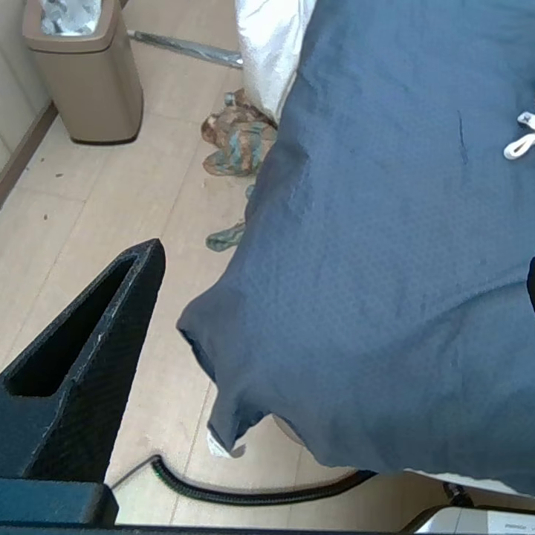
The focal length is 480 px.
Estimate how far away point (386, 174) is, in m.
0.442
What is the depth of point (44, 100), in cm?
99.8
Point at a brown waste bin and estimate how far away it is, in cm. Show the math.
Pixel: (85, 62)
Edges: (44, 80), (132, 56)
Apparent span = sqrt((132 - 44)**2 + (80 - 56)**2) = 91 px
True span ~ 17.8 cm
Depth = focal length * true span / apparent span = 480 * 17.8 / 91 = 93.9 cm
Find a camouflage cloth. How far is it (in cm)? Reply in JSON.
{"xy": [239, 131], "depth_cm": 114.4}
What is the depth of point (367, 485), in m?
0.876
